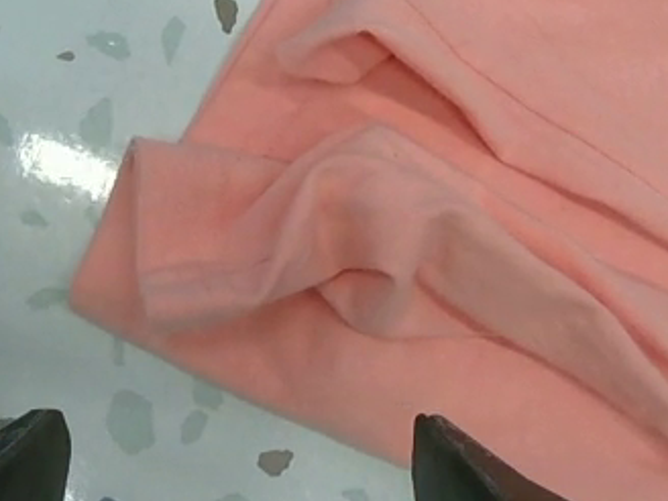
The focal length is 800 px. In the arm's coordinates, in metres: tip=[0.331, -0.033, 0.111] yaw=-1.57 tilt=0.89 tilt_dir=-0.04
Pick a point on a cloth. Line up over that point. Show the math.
Cloth: at (534, 170)
Going straight down, the gripper lands at: (233, 393)
Offset right in the image: about 0.097 m
Offset up in the image: about 0.073 m
Image right, in the arm's axes = (cos(yaw), sin(yaw)) = (cos(-1.57), sin(-1.57)) = (0.001, -1.000)
Image up, in the arm's axes = (-sin(yaw), cos(yaw)) = (1.000, 0.001)
Move = offset right * image right + offset up * image up = 0.097 * (0.001, -1.000) + 0.073 * (1.000, 0.001) = (0.073, -0.097) m
Goal = tip + move = (0.331, -0.033) + (0.073, -0.097) = (0.404, -0.130) m
Length of the move = sqrt(0.073^2 + (-0.097)^2) = 0.121 m
Lined up to begin with (within 0.02 m)? 0.121 >= 0.02, so no
